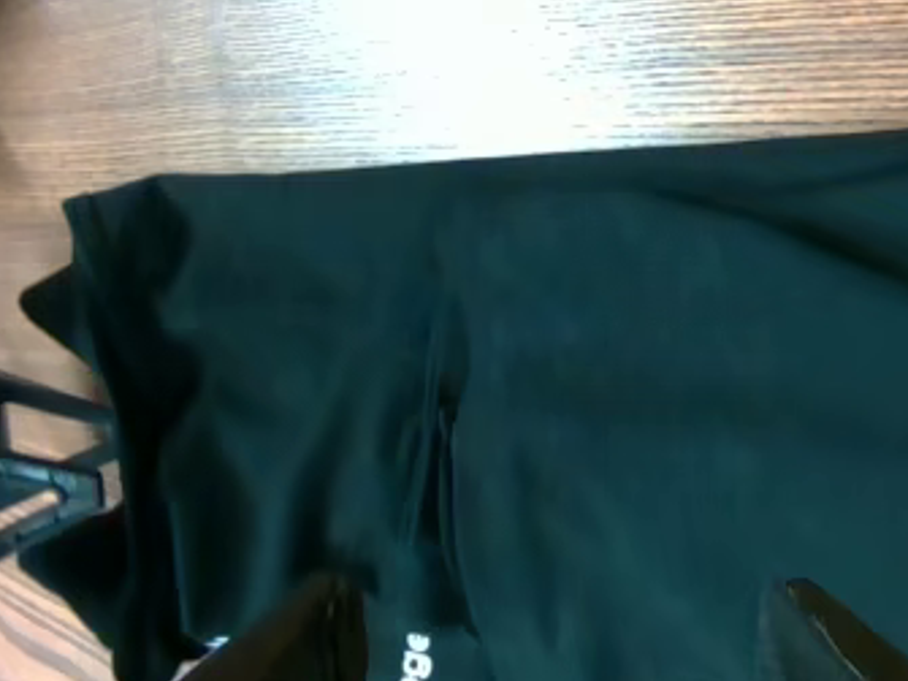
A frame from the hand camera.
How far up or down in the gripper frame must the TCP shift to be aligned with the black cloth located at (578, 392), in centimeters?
Move 6.9cm down.
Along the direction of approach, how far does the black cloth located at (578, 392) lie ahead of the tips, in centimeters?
I'd say 16.3cm.
